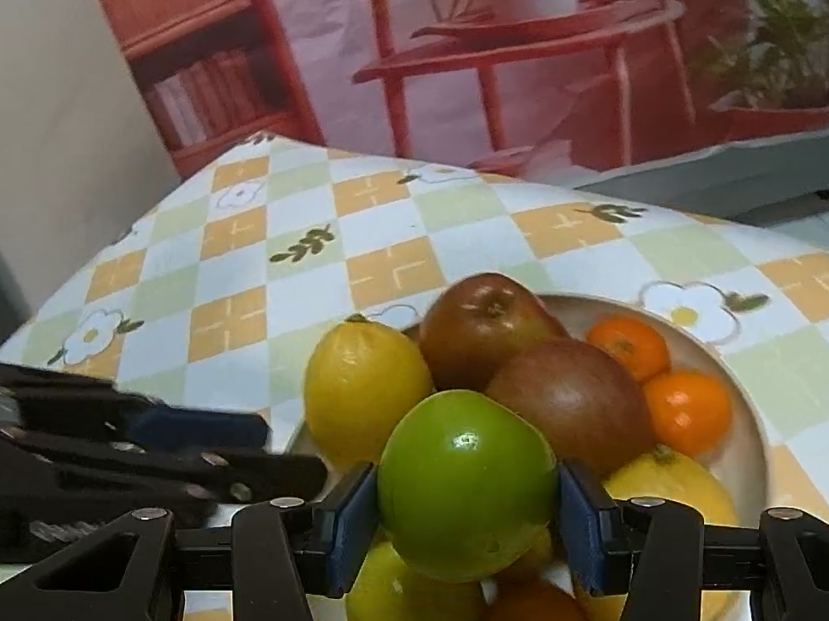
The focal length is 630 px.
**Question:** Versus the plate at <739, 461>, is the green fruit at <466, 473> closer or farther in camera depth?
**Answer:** Closer.

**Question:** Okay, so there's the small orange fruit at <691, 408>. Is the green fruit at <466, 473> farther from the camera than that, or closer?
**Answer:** Closer.

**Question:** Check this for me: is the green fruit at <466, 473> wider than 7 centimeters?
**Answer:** No.

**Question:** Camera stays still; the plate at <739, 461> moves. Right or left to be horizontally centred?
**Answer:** Left.

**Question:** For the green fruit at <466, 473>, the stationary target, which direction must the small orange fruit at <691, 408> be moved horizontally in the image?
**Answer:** Left.

